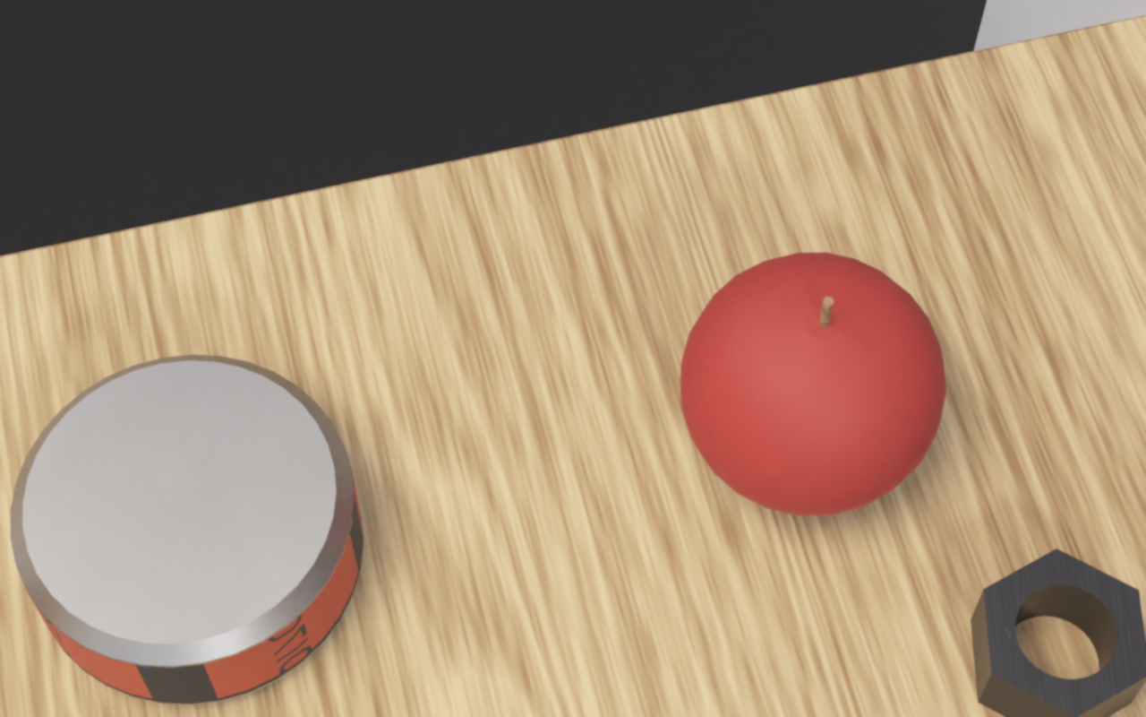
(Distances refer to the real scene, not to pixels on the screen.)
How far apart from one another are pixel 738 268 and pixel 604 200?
44mm

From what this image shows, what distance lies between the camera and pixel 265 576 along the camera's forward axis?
0.51m

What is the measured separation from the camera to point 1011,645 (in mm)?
519

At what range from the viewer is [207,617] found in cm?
50.8

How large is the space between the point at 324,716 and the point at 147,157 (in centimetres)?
51.1

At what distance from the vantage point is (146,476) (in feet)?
1.73

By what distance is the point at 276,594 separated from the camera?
51.0cm

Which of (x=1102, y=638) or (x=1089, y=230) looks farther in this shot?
(x=1089, y=230)

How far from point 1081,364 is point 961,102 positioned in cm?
9.1

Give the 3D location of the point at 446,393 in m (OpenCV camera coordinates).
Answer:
(-0.034, 0.010, 0.577)

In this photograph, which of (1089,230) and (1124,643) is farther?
(1089,230)

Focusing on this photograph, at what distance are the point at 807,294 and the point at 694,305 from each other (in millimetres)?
74

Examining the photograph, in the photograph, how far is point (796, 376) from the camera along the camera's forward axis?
0.51 meters

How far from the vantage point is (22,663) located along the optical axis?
0.54 metres

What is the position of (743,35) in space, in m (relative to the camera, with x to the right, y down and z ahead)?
(0.082, -0.156, 1.024)

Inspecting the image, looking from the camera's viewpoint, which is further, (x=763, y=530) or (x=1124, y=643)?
(x=763, y=530)

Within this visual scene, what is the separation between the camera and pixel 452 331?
58.6cm
